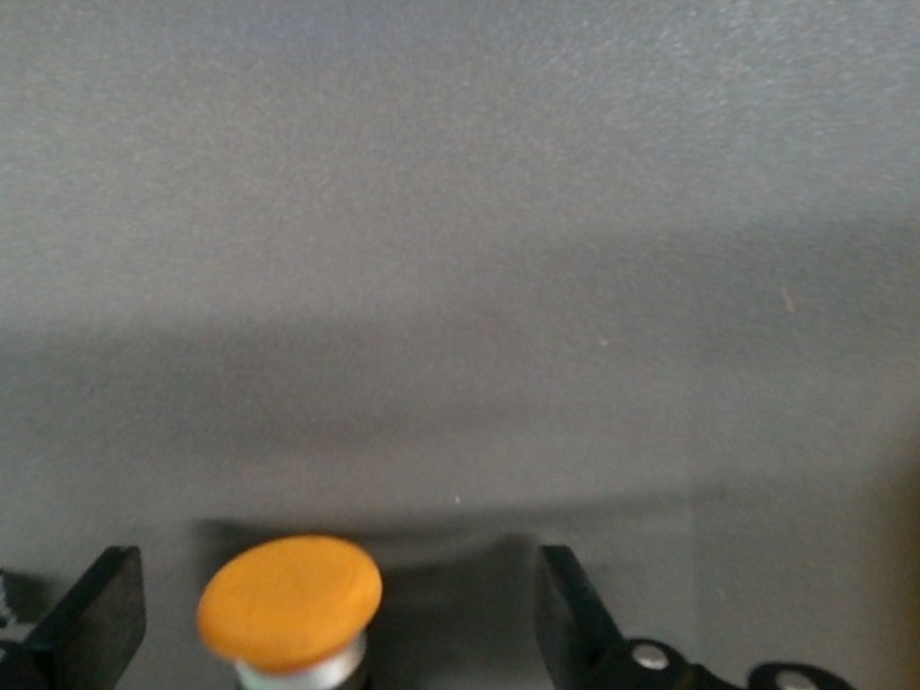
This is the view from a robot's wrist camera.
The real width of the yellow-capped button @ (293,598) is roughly 1.5 in.
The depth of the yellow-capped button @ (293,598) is 5.6 in.
